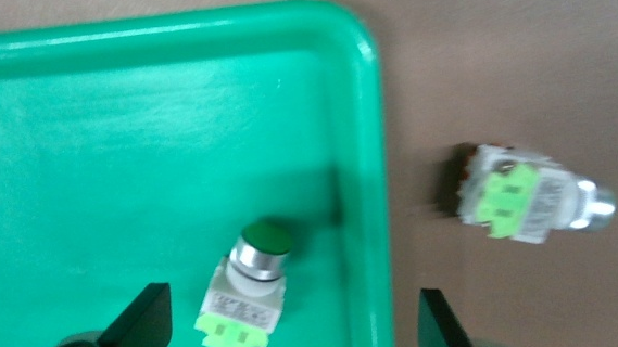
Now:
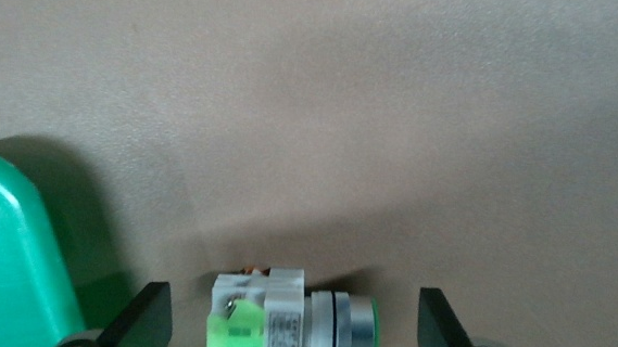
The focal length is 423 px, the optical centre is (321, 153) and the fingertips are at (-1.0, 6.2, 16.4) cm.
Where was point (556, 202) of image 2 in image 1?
out of view
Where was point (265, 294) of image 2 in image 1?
[534, 163]
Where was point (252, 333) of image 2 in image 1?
[522, 191]
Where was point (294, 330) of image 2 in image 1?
[557, 194]
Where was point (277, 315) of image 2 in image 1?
[548, 180]
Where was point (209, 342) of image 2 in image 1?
[485, 193]
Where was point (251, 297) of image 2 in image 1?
[523, 164]
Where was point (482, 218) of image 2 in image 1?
out of view
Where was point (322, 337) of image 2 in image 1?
[567, 205]
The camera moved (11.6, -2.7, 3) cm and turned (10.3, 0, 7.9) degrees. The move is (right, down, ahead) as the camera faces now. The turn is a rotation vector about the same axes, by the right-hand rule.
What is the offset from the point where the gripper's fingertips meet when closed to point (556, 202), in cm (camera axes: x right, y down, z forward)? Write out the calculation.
Same point in image 1: out of view, so can't triangulate
Estimated depth ≈ 17.4 cm
Right of the camera = (x - centre x) · depth / focal length = (556 - 321) · 17.4 / 423 = 9.7 cm
Down from the camera = (y - centre y) · depth / focal length = (202 - 153) · 17.4 / 423 = 2.0 cm
From the fingertips = (right, down, depth) - fingertips = (9.7, 2.0, 17.4) - (-1.0, 6.2, 16.4) = (10.7, -4.2, 1.0) cm
If I closed now, would that point be between the fingertips? no
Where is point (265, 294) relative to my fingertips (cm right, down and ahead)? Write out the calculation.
Same point in image 1: (534, 163)
Lens distortion: small
Without the rotation = (534, 163) rotated by (-10.3, 0, -7.9) degrees = (542, 210)
Shift in x = 542 - 265 = 277 px
Pixels from centre = 542 - 321 = 221 px
Depth = (focal length · move right - pixels from centre · move ahead) / shift = (423 · 11.6 - 221 · 3) / 277 = (4906.8 - 663) / 277 = 4243.8 / 277 = 15.3 cm
Right of the camera = (x - centre x) · depth / focal length = (265 - 321) · 15.3 / 423 = -2.0 cm
Down from the camera = (y - centre y) · depth / focal length = (294 - 153) · 15.3 / 423 = 5.1 cm
From the fingertips = (right, down, depth) - fingertips = (-2.0, 5.1, 15.3) - (-1.0, 6.2, 16.4) = (-1.0, -1.1, -1.1) cm
If I closed now, would that point be between the fingertips? maybe
